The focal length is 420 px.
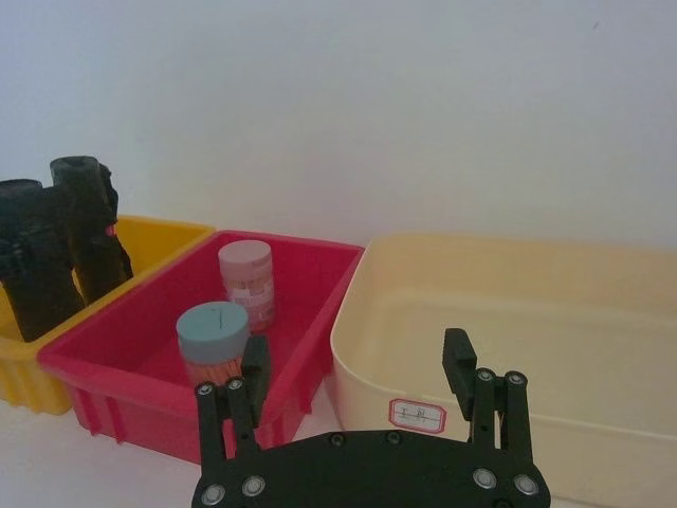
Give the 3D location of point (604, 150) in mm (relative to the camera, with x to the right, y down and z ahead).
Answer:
(255, -100, 397)

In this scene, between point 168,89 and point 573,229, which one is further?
point 168,89

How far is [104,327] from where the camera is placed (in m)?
0.32

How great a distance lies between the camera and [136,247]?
0.52 m

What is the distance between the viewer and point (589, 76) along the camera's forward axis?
375 mm

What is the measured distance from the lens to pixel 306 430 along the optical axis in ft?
1.03

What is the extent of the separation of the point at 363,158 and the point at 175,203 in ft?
0.98

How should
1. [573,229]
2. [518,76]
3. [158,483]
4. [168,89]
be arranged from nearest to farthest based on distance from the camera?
[158,483] → [518,76] → [573,229] → [168,89]

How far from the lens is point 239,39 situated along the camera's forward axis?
477 mm

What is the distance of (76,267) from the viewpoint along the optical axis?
42.3 cm

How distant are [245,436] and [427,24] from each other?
409 millimetres

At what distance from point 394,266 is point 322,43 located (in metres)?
0.25

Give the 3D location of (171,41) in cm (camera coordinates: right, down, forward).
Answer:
(-20.8, -26.2, 50.9)

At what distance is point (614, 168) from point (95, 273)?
0.53 metres

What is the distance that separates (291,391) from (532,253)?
1.012 feet

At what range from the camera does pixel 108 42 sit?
53.9 cm

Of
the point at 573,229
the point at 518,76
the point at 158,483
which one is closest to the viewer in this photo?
the point at 158,483

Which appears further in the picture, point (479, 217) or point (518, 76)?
point (479, 217)

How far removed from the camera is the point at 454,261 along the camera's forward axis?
1.523 ft

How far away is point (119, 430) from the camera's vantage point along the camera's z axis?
0.29 m

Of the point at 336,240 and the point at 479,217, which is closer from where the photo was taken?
the point at 479,217

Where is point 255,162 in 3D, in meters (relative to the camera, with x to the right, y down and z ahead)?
(-0.110, -0.118, 0.536)

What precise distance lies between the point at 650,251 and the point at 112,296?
0.50m
